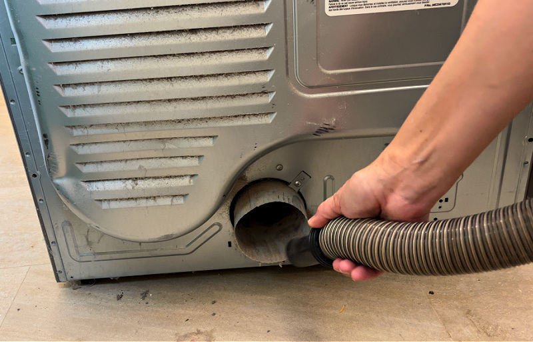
<question>How far is the hose end nozzle seen at (307, 251) from me, looking through this camera in mm?</question>
<answer>694 millimetres.</answer>
<question>what depth is the point at (245, 124) at
In mm, please.</question>
<answer>669 millimetres.</answer>
<question>Say which is nearer to the lens: the point at (146, 155) or the point at (340, 233).</question>
<answer>The point at (340, 233).</answer>
<question>Please report the distance between the lens and the point at (260, 53). In mm, please.</question>
<answer>643 millimetres.</answer>
<question>Can you estimate how far the point at (260, 53) is from the hose end nozzle seen at (307, 251) in mm?</question>
<answer>245 millimetres.</answer>
